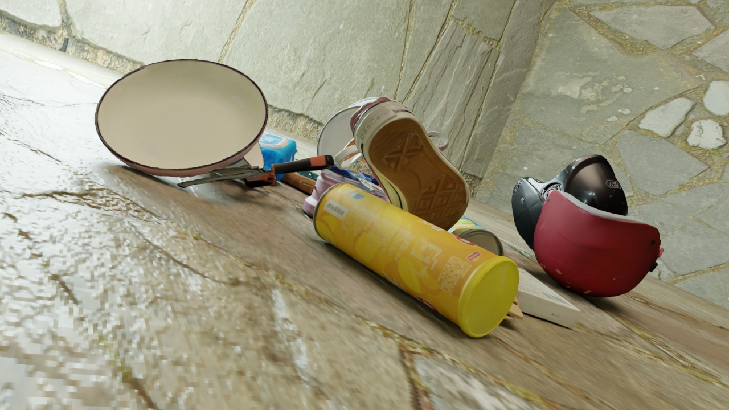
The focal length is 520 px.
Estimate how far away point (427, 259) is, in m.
0.461
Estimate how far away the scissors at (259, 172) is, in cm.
64.0
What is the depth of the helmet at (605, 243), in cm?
92.8
